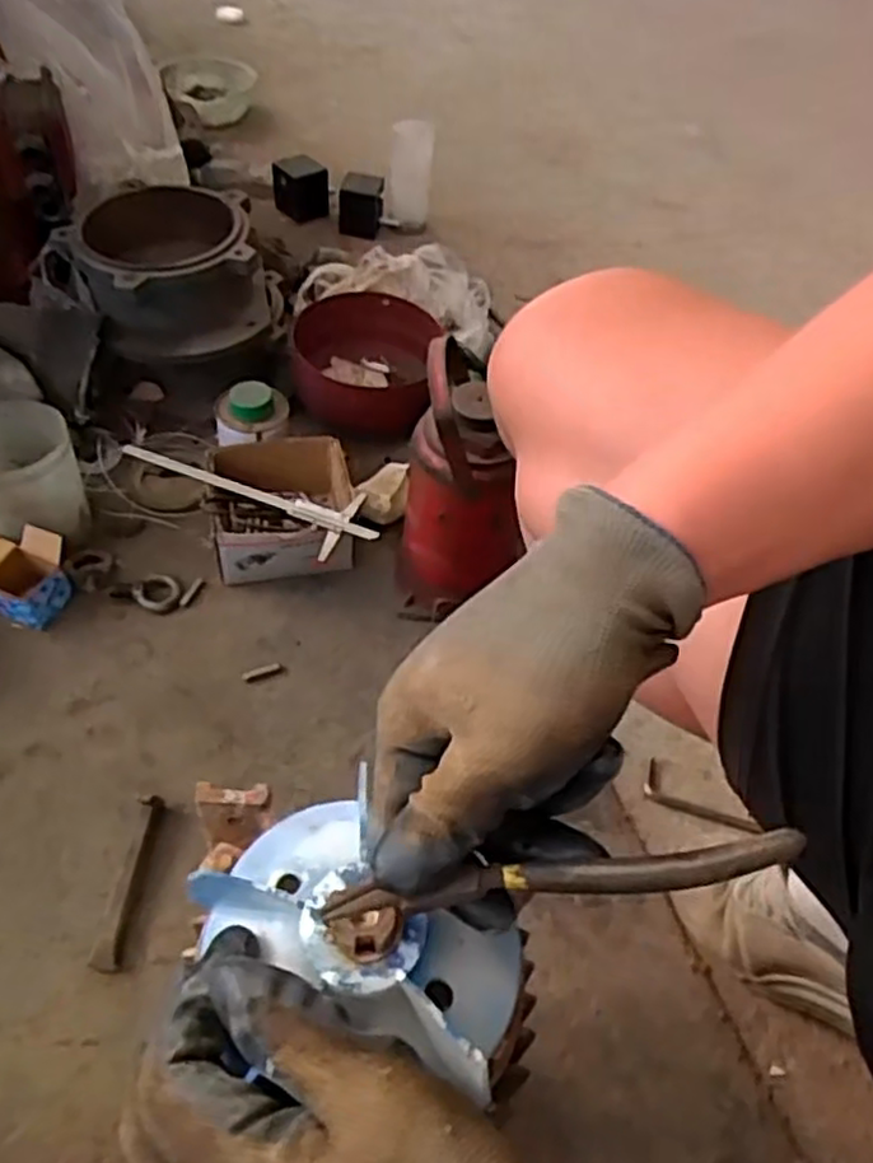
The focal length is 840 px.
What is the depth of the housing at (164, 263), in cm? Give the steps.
Edge pixels: (139, 187), (206, 358)
Actual span ~ 23.5 cm
Span in pixels = sqrt((206 - 139)**2 + (358 - 187)**2) = 184 px
Distance = focal length * actual span / span in pixels = 840 * 23.5 / 184 = 107.3 cm
